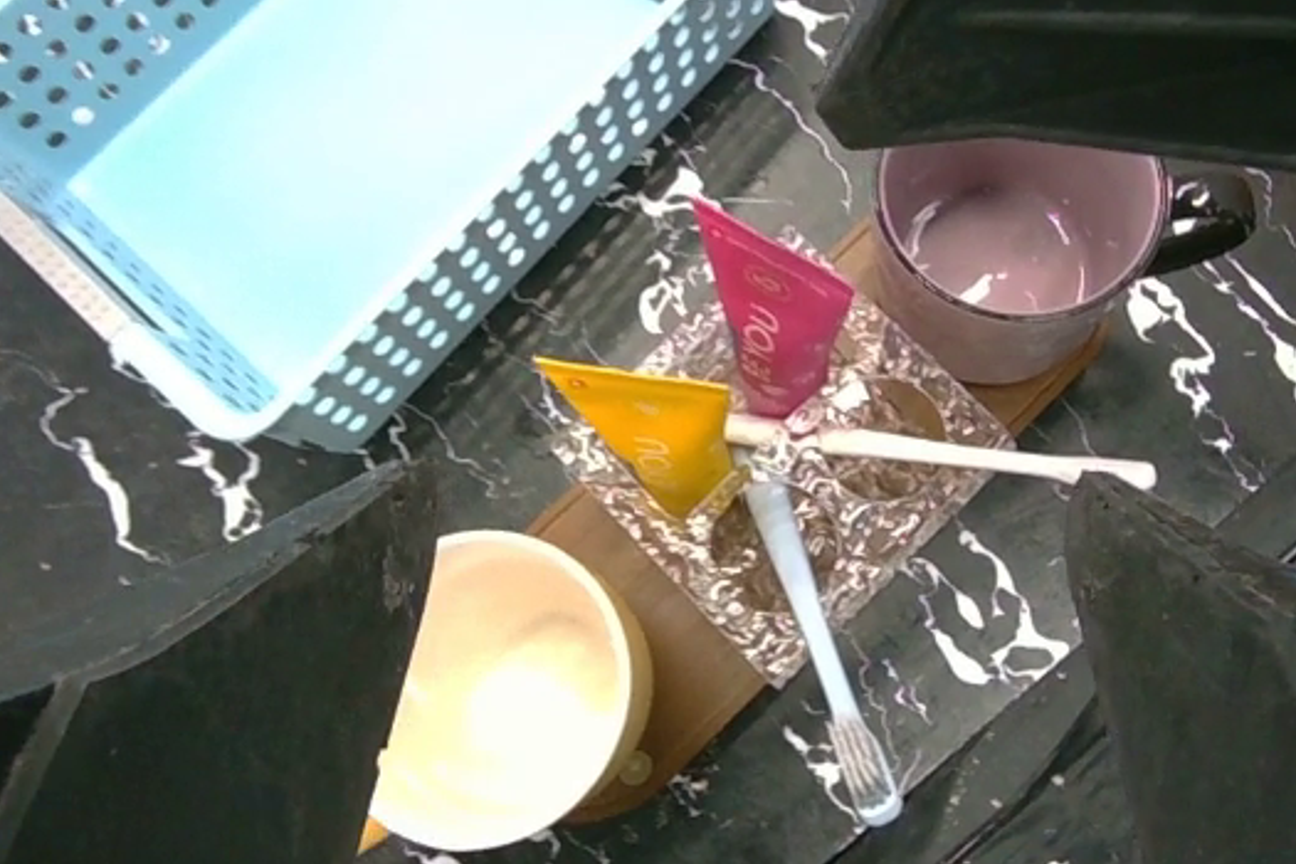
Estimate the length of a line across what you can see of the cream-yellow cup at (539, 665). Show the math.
Real size ~ 7.4 cm
Endpoints: (492, 845), (569, 557)
Apparent size = sqrt((569 - 492)**2 + (845 - 557)**2) = 298 px
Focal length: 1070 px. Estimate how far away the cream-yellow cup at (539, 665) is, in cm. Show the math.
Depth = focal length * real size / apparent size = 1070 * 7.4 / 298 = 26.6 cm
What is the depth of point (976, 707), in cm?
39.2
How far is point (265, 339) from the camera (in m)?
0.443
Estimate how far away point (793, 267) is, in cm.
25.9
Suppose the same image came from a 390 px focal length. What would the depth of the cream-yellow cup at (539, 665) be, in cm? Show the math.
Depth = focal length * real size / apparent size = 390 * 7.4 / 298 = 9.7 cm
